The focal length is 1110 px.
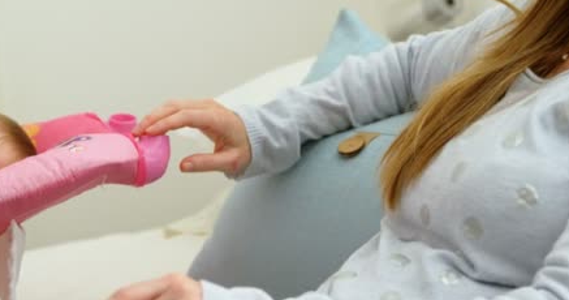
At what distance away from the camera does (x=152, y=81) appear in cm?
201

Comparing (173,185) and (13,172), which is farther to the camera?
(173,185)

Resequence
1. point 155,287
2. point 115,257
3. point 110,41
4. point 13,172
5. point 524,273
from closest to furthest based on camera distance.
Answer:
point 155,287 < point 524,273 < point 13,172 < point 115,257 < point 110,41

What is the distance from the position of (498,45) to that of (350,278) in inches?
10.3

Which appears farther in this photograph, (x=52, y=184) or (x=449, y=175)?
(x=52, y=184)

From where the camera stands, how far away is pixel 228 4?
2.05 metres

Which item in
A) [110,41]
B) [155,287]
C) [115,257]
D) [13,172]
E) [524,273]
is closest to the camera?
[155,287]

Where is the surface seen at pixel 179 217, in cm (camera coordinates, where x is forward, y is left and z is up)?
(206, 20, -13)

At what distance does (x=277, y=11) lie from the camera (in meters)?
2.10

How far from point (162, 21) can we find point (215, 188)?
329mm

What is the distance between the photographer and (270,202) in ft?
3.87

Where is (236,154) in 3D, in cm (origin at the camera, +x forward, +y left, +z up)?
(115, 5, 0)

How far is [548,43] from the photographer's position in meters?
0.99

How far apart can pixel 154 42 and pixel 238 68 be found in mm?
176

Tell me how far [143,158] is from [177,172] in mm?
937

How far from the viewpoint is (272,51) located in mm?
2106

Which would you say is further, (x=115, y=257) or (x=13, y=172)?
(x=115, y=257)

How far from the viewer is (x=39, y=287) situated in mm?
1298

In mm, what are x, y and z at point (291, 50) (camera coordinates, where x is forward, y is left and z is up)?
(2124, -12, 191)

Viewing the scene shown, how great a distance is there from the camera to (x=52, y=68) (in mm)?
1917

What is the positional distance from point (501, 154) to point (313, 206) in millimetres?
321

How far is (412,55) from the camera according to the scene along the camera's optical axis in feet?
3.91

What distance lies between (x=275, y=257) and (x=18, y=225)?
0.26m
